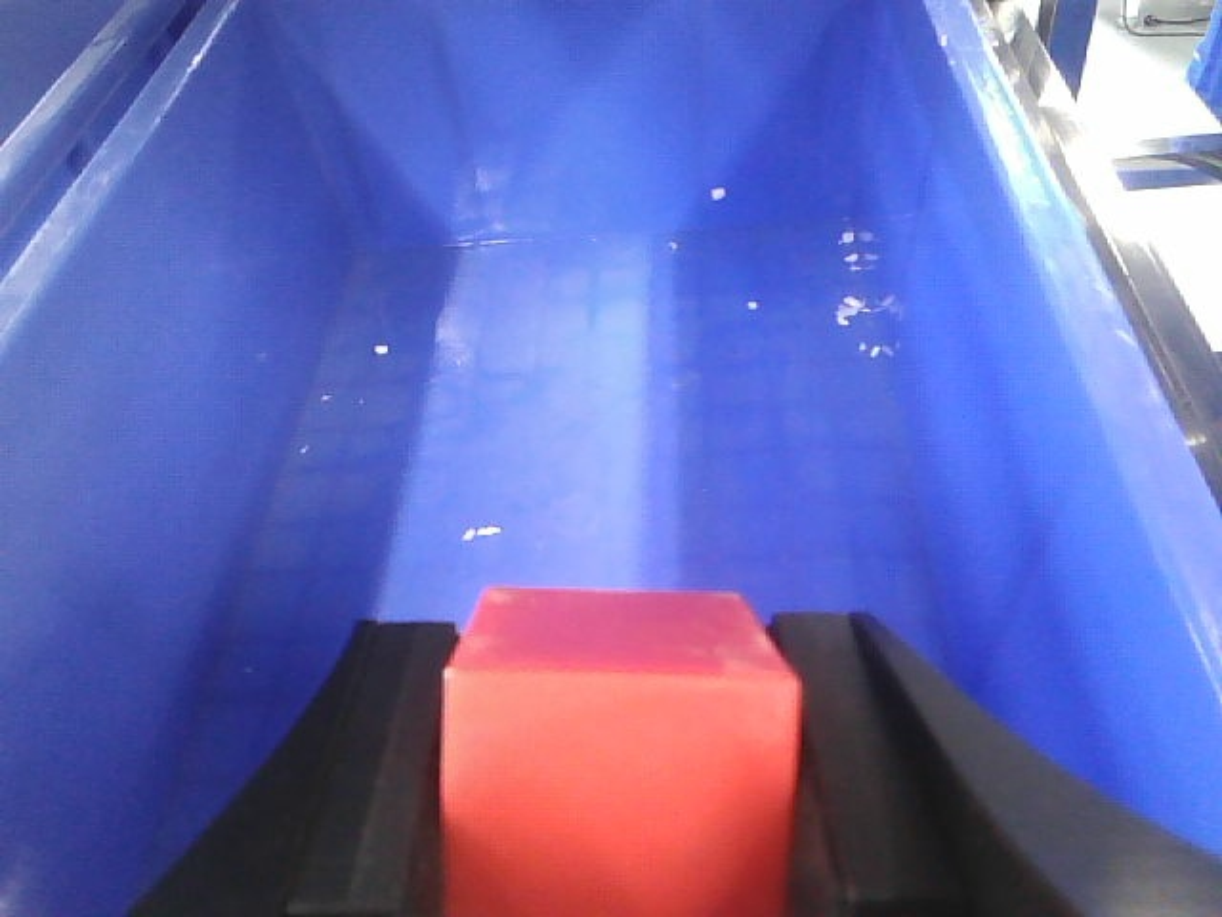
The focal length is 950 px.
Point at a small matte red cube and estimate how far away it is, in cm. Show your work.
Position in the image: (621, 765)
Edges: (442, 752), (800, 752)
Size in the image = 800 - 442 = 358 px
Physical size ≈ 3.4 cm
Distance from the camera = focal length × physical size / size in the image = 950 × 3.4 / 358 = 9.0 cm
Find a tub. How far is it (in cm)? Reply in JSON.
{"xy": [174, 384], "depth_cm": 39.1}
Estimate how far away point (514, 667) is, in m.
0.090
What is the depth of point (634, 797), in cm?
9.0
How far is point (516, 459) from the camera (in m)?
0.468
